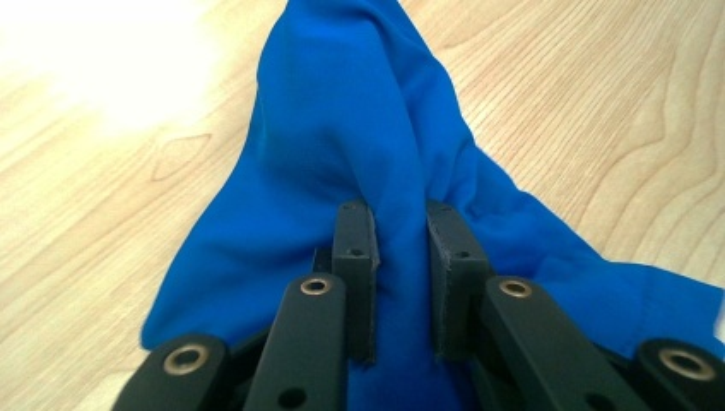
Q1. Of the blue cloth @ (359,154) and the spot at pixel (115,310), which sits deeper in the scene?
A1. the spot at pixel (115,310)

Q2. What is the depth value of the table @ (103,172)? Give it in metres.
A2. 0.159 metres

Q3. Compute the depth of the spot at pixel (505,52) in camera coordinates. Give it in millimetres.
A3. 192 millimetres

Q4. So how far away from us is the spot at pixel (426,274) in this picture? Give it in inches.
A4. 3.6 inches

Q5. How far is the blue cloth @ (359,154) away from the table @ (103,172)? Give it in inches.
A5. 4.9 inches

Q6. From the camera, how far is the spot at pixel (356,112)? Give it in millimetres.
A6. 105 millimetres

